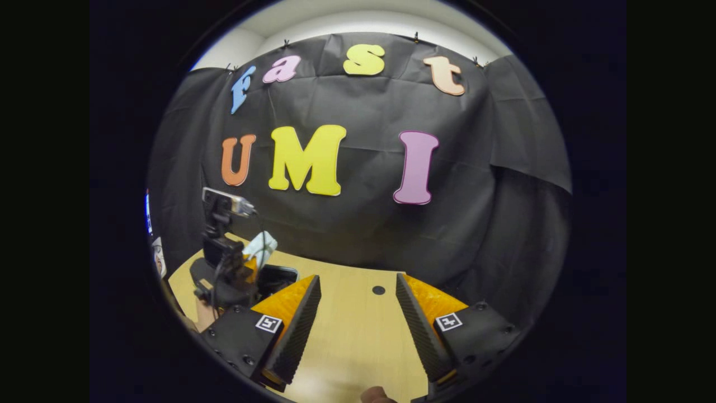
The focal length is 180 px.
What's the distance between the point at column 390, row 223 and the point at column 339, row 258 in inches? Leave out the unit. 12.0
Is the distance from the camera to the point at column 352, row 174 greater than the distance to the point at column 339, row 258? no
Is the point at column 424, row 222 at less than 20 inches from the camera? no
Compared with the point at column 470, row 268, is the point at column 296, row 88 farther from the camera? no
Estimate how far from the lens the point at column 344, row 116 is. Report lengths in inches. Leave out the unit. 23.9
